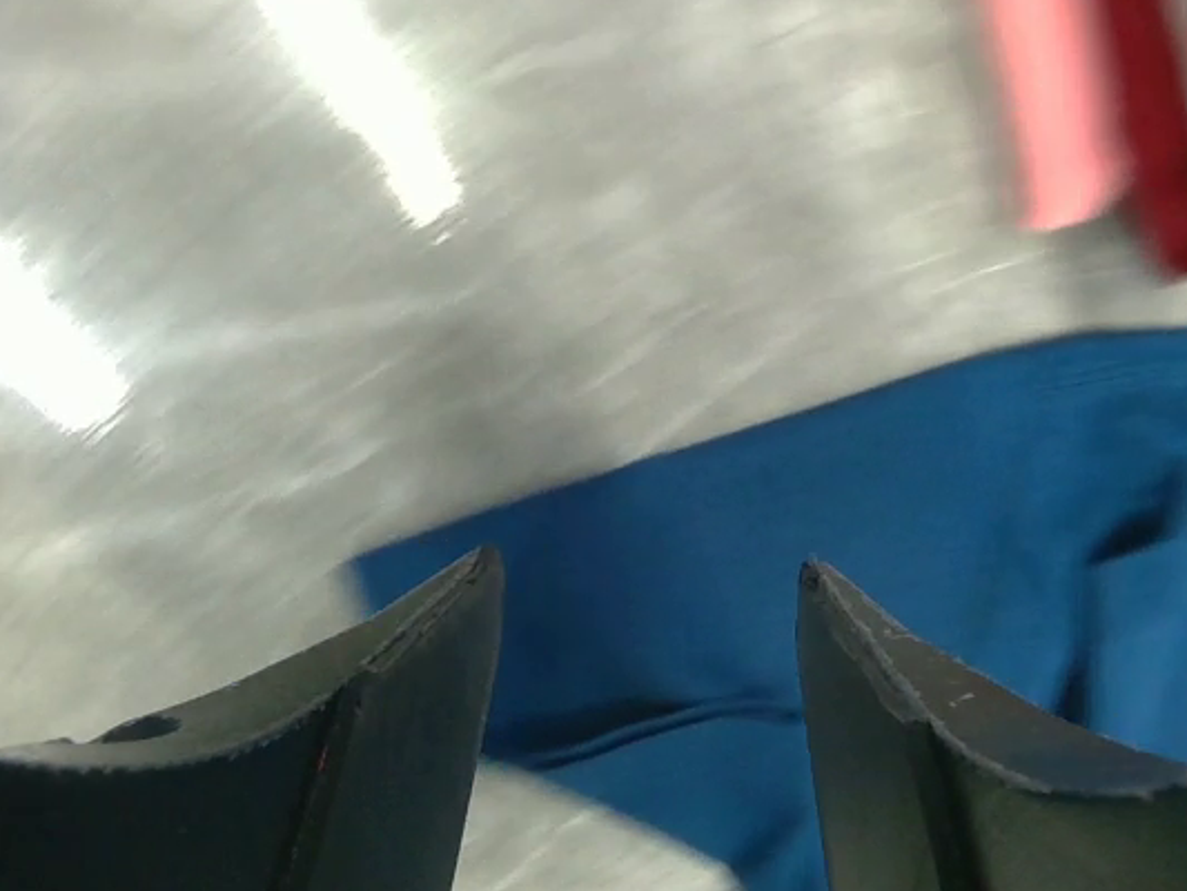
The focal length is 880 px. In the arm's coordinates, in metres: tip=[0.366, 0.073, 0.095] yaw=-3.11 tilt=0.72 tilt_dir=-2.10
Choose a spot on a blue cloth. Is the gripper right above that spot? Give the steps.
Blue cloth: pixel (1094, 513)
Going straight down, the gripper lands at: (523, 457)
Gap right in the picture ≈ 0.186 m
Gap up in the picture ≈ -0.034 m
Picture right, in the arm's axes = (cos(yaw), sin(yaw)) = (cos(-3.11), sin(-3.11)) = (-1.000, -0.032)
Picture up, in the arm's axes = (-sin(yaw), cos(yaw)) = (0.032, -1.000)
Move = gap right · picture right + gap up · picture up = 0.186 · (-1.000, -0.032) + (-0.034) · (0.032, -1.000) = (-0.187, 0.028) m
New position = tip + move = (0.366, 0.073) + (-0.187, 0.028) = (0.179, 0.101) m
Length of the move = √((-0.187)² + 0.028²) = 0.189 m
Lined up (within 0.02 m)? 0.189 ≥ 0.02, so no
